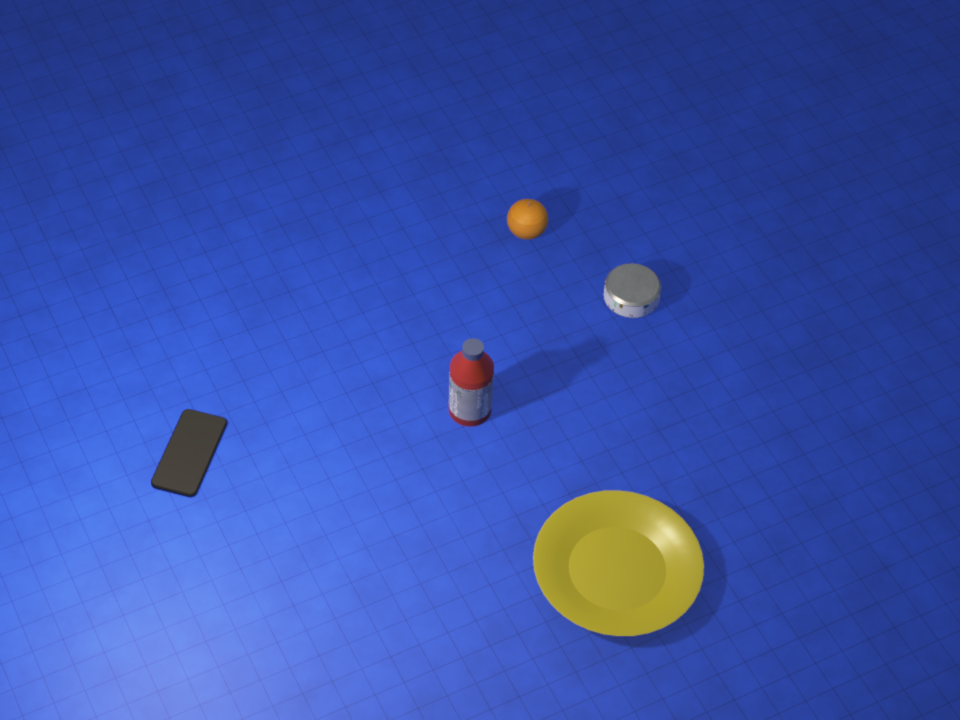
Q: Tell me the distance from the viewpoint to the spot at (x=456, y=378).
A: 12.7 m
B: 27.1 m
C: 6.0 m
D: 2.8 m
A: D
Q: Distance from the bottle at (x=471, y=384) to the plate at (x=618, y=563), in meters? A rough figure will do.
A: 0.3 m
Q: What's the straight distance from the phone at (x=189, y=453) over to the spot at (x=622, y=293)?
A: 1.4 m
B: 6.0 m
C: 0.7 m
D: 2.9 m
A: C
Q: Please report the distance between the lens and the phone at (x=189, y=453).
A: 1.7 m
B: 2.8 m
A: B
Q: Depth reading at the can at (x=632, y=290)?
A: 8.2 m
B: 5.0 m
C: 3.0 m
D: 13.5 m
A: C
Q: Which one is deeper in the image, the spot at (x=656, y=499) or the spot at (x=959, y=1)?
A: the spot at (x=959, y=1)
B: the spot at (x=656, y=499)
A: A
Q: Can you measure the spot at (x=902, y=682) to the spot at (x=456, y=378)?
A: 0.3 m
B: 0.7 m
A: B
